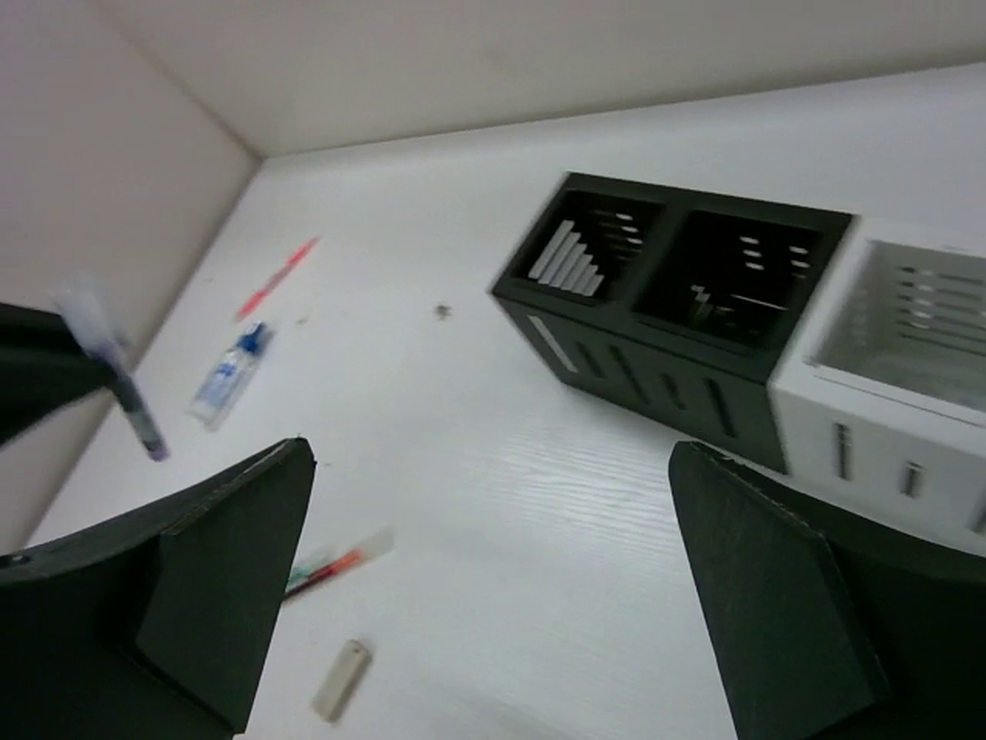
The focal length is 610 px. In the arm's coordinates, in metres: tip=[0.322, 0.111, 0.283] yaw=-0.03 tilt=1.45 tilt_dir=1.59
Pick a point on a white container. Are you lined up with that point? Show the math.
White container: at (915, 327)
Where the gripper would land if it went straight down: (698, 636)
Offset right in the image ~ 0.154 m
Offset up in the image ~ 0.136 m
Image right, in the arm's axes = (cos(yaw), sin(yaw)) = (cos(-0.03), sin(-0.03)) = (1.000, -0.030)
Image up, in the arm's axes = (-sin(yaw), cos(yaw)) = (0.030, 1.000)
Move = offset right * image right + offset up * image up = 0.154 * (1.000, -0.030) + 0.136 * (0.030, 1.000) = (0.158, 0.131) m
Target = tip + move = (0.322, 0.111) + (0.158, 0.131) = (0.480, 0.242) m
Distance to move = sqrt(0.158**2 + 0.131**2) = 0.205 m
Lined up (within 0.02 m)? 0.205 >= 0.02, so no
